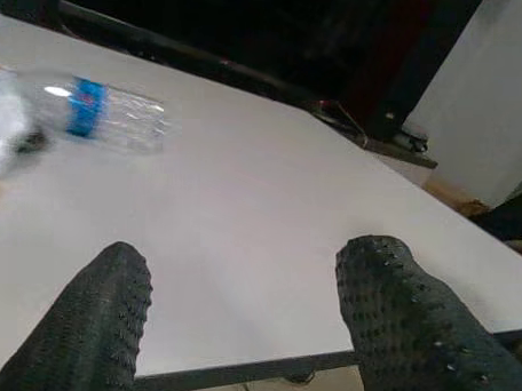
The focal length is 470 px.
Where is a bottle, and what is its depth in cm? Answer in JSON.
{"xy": [69, 103], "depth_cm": 40.3}
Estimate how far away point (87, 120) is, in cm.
41.1
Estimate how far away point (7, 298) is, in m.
0.22
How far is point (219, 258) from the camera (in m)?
0.34
